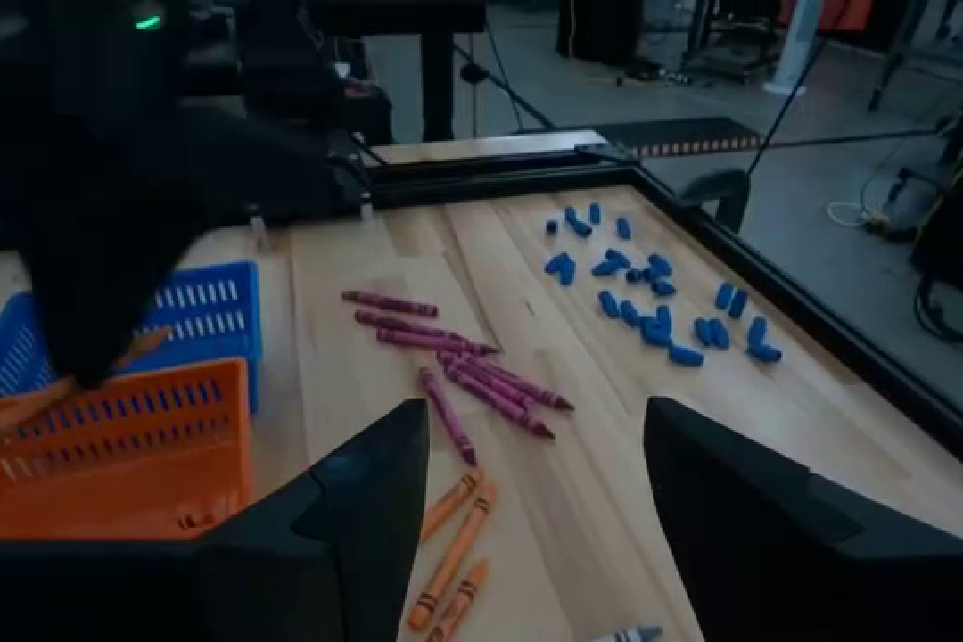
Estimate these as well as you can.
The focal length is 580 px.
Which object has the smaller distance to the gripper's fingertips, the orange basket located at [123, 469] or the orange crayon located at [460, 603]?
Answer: the orange crayon
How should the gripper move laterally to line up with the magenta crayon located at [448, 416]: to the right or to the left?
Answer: left
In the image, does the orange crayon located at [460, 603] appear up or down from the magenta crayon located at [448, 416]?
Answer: down
